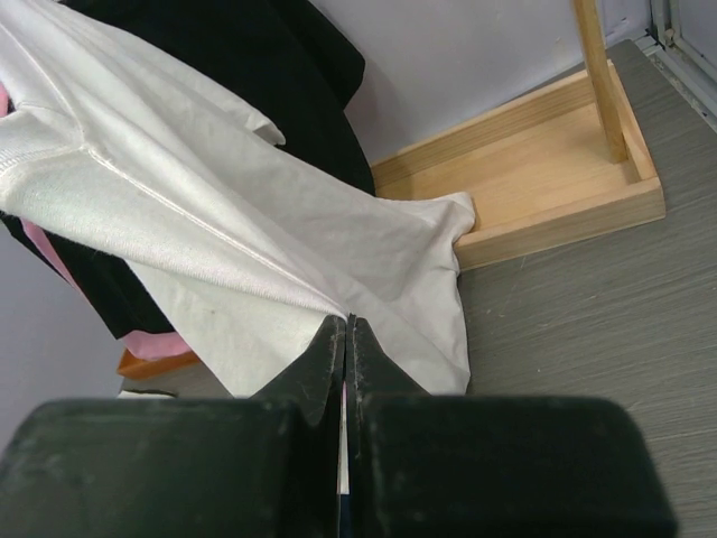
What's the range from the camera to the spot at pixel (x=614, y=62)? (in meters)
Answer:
0.640m
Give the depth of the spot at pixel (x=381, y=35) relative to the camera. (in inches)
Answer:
26.4in
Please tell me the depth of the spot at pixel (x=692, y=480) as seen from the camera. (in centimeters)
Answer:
35.3cm
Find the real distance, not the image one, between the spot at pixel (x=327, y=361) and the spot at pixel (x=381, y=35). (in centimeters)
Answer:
69.0cm
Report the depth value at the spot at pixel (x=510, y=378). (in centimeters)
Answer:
47.9cm
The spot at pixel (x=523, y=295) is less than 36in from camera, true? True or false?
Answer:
true
